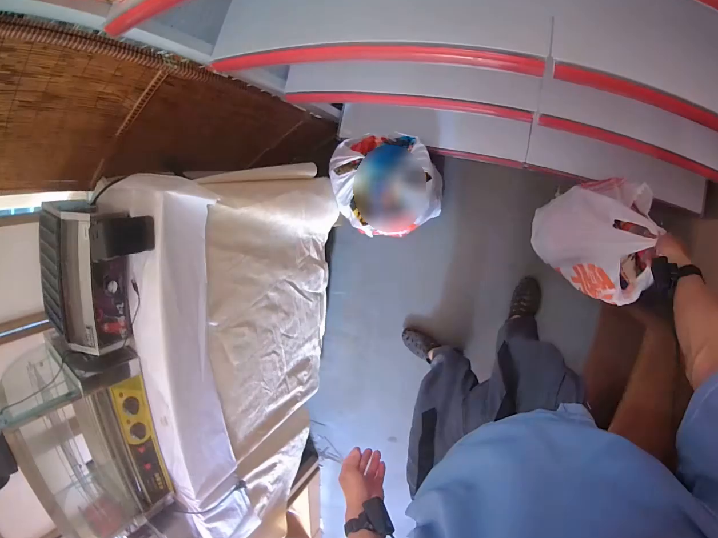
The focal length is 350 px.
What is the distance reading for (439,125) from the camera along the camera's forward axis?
43.37 inches

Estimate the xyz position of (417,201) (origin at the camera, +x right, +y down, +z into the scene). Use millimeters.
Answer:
(189, -221, 1128)

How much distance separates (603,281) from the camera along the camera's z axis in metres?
0.734

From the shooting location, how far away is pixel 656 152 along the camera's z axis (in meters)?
0.573

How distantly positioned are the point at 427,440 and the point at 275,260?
2.384 ft

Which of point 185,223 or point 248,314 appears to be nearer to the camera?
point 185,223

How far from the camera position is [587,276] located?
2.521ft

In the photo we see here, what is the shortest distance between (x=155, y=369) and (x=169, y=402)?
0.094 metres

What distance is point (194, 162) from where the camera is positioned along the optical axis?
1.147 meters

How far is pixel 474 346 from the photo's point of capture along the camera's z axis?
1.303 meters

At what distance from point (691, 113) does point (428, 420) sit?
2.827ft

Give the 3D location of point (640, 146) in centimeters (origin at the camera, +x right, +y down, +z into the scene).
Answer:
(64.1, -29.5, 58.8)

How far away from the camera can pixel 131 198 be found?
0.709 metres

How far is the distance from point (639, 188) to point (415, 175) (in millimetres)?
678

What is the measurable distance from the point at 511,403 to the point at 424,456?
7.42 inches

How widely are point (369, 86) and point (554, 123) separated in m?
0.489

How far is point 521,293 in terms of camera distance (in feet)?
4.091

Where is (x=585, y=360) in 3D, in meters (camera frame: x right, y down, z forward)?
(0.850, 0.356, 1.104)

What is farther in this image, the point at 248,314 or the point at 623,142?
the point at 248,314

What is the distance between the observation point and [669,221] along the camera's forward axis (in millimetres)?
933
